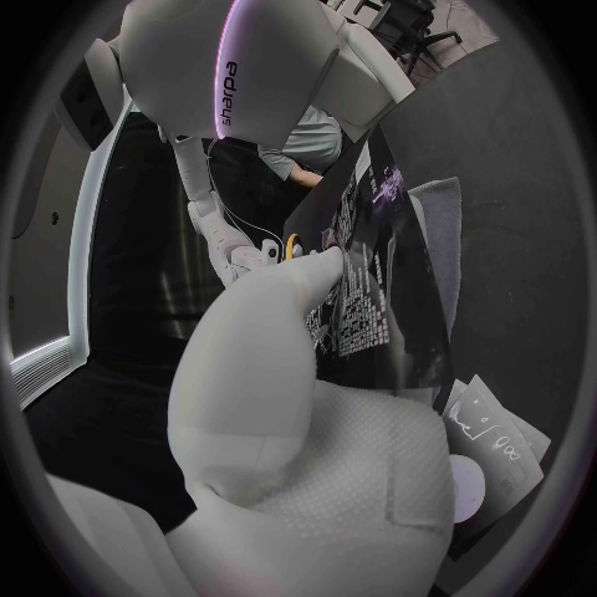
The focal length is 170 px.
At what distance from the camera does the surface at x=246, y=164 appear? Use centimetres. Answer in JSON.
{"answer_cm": 130.1}
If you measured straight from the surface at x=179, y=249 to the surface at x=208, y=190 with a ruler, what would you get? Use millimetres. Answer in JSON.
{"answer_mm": 1032}
